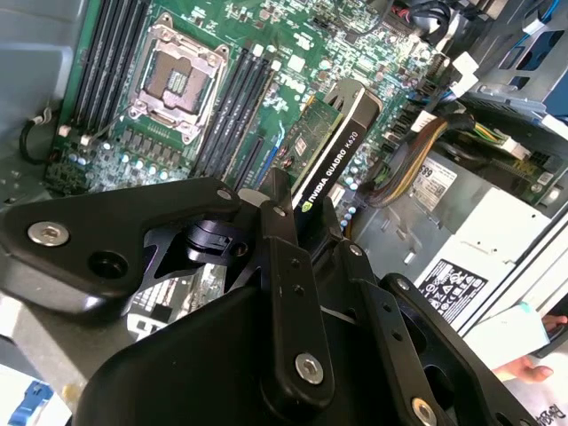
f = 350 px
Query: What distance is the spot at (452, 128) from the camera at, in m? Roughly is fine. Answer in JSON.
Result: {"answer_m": 0.31}
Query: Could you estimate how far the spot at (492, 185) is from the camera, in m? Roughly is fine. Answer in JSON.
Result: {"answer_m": 0.25}
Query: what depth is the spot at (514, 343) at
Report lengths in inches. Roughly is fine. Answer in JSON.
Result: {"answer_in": 20}
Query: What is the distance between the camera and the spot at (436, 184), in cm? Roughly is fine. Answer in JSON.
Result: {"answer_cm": 31}
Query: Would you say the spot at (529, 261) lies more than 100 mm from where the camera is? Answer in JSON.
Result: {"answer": true}
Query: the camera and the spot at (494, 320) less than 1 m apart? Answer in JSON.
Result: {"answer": true}
